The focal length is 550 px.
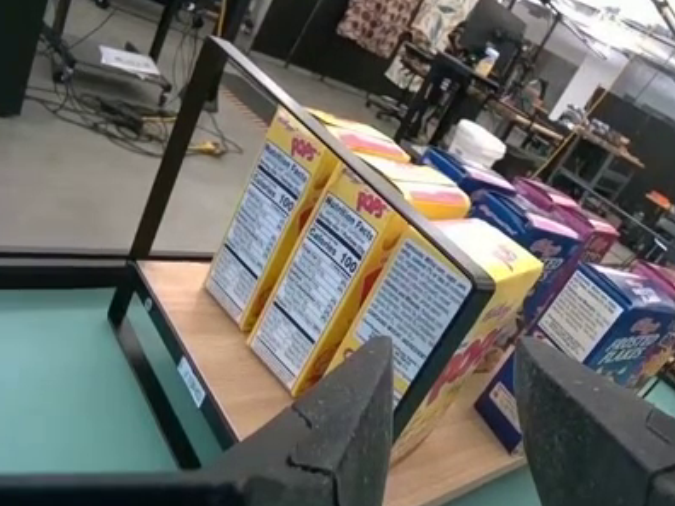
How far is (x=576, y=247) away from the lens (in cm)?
35.6

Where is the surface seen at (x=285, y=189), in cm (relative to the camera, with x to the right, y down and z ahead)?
(-2.7, -3.3, 29.9)

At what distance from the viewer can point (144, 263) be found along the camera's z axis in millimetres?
344

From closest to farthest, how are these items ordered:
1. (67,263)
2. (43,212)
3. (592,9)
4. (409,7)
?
(67,263)
(43,212)
(592,9)
(409,7)

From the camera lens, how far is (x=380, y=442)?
8.3 cm

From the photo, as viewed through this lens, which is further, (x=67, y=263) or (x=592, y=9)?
(x=592, y=9)

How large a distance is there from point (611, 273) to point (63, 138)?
89.08 inches

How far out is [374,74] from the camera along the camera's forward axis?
4.742 metres

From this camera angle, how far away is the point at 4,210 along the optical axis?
167.9cm

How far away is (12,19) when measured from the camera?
6.368 ft

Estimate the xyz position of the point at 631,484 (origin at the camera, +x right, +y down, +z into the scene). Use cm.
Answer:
(3.3, 2.6, 5.8)

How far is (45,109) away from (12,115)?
0.207 m

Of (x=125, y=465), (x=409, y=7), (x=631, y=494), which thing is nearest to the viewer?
(x=631, y=494)

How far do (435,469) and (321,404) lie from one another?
10.56 inches

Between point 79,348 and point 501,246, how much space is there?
23.5 centimetres

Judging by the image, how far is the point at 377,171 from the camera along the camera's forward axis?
0.265 meters

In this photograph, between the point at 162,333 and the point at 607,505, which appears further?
the point at 162,333

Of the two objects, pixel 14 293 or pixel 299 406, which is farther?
pixel 14 293

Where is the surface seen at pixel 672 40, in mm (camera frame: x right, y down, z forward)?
(2374, -1520, 3665)

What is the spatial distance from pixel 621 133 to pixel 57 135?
367.2cm

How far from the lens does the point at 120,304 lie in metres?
0.350

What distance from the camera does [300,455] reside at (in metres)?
0.062

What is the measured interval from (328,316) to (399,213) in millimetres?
73
